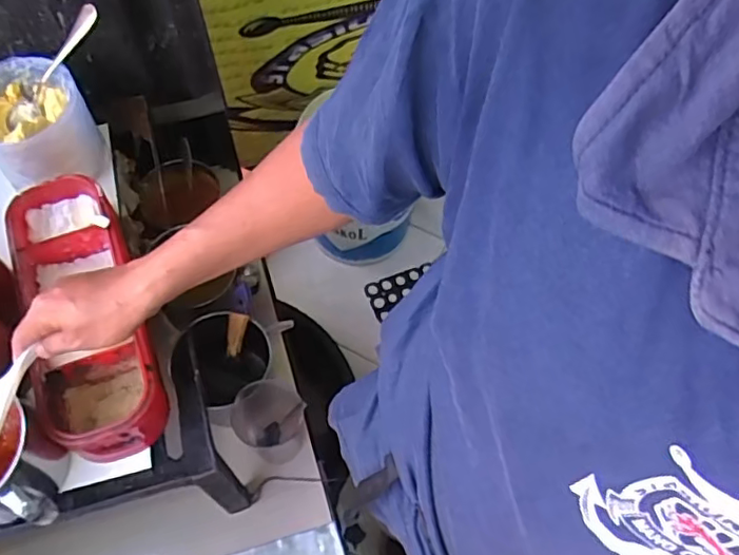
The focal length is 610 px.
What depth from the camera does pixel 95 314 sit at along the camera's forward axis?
0.454 m

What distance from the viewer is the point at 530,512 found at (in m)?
0.304

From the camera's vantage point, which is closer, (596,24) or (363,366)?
(596,24)

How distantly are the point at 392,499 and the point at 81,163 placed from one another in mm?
545

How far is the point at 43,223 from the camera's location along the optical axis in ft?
2.234

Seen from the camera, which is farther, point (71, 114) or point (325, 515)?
point (325, 515)

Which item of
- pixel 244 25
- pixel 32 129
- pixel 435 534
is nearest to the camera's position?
pixel 435 534

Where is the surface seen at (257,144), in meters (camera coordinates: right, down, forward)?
(-0.309, -0.367, 1.675)

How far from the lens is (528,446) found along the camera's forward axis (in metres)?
0.277

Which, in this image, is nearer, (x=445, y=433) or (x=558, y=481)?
(x=558, y=481)

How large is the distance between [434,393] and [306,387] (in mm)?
1115

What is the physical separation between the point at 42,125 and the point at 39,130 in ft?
0.055

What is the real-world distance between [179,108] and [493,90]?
784 millimetres

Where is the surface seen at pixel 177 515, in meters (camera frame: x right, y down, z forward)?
(-0.261, 0.323, 0.817)

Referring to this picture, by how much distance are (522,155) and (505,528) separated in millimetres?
208

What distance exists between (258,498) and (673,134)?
772 mm

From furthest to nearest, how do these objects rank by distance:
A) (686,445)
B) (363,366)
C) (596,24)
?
(363,366), (686,445), (596,24)

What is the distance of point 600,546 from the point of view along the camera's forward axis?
0.283 m

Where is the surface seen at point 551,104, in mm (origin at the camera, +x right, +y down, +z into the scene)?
(61, -58, 213)

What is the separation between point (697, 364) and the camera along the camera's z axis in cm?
20.6

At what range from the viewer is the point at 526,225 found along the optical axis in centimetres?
23.3

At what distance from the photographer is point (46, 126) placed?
669 millimetres

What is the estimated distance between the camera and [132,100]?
31.89 inches
